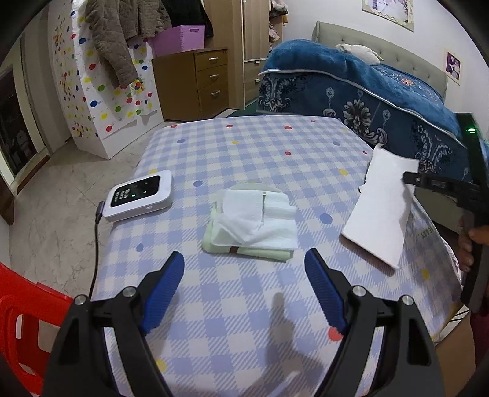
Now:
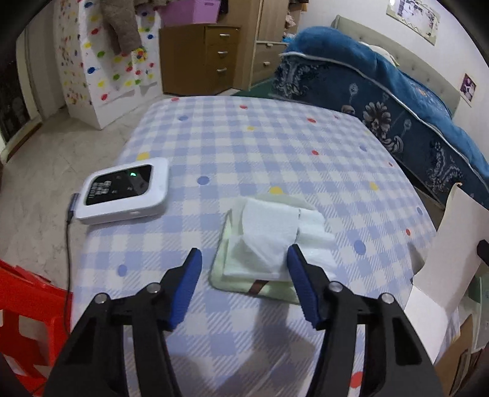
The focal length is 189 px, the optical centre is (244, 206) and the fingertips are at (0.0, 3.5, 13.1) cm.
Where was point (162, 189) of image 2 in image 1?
[168, 190]
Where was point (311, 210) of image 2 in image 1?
[277, 192]
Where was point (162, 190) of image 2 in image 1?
[168, 191]
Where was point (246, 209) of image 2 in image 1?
[225, 196]
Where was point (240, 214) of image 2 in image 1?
[221, 201]
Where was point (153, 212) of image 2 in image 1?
[162, 206]
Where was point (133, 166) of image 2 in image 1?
[145, 177]
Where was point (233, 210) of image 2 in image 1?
[217, 200]
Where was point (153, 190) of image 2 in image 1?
[161, 190]
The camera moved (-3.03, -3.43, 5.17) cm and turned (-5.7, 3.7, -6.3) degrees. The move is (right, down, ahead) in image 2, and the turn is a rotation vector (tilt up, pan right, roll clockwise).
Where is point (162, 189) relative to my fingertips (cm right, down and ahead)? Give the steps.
In image 1: (168, 190)
Lens distortion: small
Corrected for the turn = (168, 190) rotated by (5.7, -3.7, 6.3) degrees = (155, 161)
Shift in y = 161 − 189 = -28 px
Pixels from centre = 161 − 206 = -45 px
Depth = (focal length × move down − pixels from centre × move ahead) / shift = (189 × (-3.43) − (-45) × 5.17) / (-28) = (-648.27 − (-232.65)) / (-28) = -415.62 / (-28) = 14.8 cm
Right of the camera ≈ -6.8 cm
Down from the camera ≈ -1.4 cm
Offset = (right, down, depth) − fingertips = (-6.8, -1.4, 14.8) − (0.0, 3.5, 13.1) = (-6.8, -4.9, 1.7) cm
Between the fingers? no
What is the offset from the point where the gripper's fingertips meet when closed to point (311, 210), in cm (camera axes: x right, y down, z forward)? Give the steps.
In image 1: (277, 192)
Lens distortion: small
Corrected for the turn = (277, 192) rotated by (5.7, -3.7, 6.3) degrees = (267, 176)
Shift in x = 267 − 311 = -44 px
Pixels from centre = 267 − 244 = 23 px
Depth = (focal length × move right − pixels from centre × move ahead) / shift = (189 × (-3.03) − 23 × 5.17) / (-44) = (-572.67 − 118.91) / (-44) = -691.58 / (-44) = 15.7 cm
Right of the camera ≈ 5.9 cm
Down from the camera ≈ 0.3 cm
Offset = (right, down, depth) − fingertips = (5.9, 0.3, 15.7) − (0.0, 3.5, 13.1) = (5.9, -3.2, 2.6) cm
Between the fingers? no
